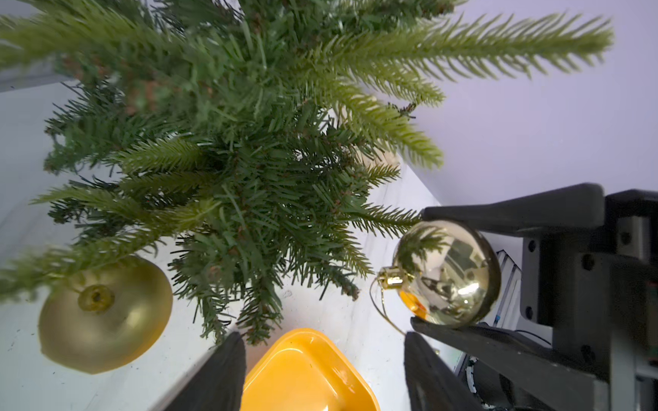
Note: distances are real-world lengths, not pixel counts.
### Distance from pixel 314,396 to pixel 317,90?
About 36 centimeters apart.

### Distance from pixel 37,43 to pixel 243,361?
About 12 centimeters apart.

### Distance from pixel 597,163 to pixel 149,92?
About 66 centimeters apart.

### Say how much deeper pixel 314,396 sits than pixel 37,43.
Estimated 25 centimeters.

